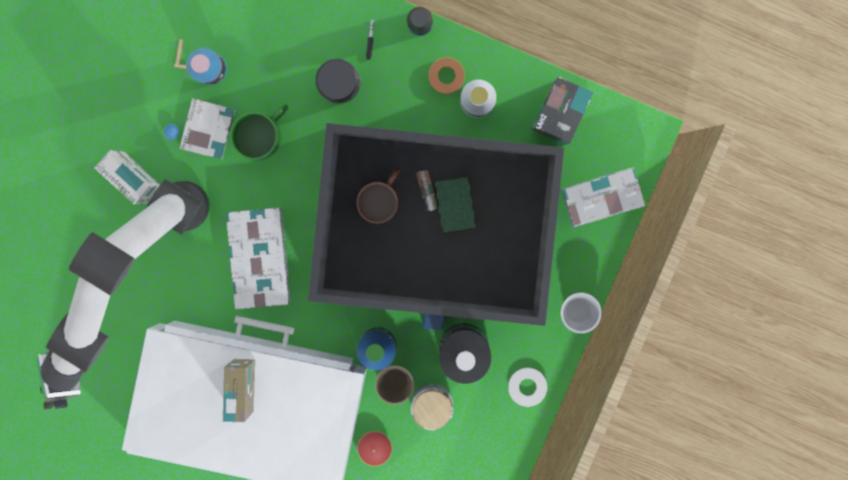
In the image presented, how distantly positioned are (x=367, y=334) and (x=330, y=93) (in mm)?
418

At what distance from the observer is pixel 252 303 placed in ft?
13.16

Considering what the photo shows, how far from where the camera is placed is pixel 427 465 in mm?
4081

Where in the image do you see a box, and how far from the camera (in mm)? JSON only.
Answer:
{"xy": [602, 197], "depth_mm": 3982}

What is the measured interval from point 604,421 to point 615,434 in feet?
3.14

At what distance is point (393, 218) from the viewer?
406.8 centimetres

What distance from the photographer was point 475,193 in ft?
13.34

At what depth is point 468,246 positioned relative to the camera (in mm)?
4068

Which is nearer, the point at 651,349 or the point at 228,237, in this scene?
the point at 228,237

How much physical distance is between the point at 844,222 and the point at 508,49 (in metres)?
1.09

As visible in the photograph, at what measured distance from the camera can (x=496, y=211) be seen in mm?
4066

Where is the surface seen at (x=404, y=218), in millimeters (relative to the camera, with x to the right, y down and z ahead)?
(-34, -38, 4068)

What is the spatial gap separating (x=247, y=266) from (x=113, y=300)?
0.851ft

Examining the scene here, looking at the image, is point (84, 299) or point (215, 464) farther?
point (215, 464)

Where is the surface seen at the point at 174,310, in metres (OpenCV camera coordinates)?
(-0.442, 0.125, 4.079)

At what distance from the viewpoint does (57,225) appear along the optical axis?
407.7 centimetres

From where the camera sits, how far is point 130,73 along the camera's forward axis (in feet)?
13.35
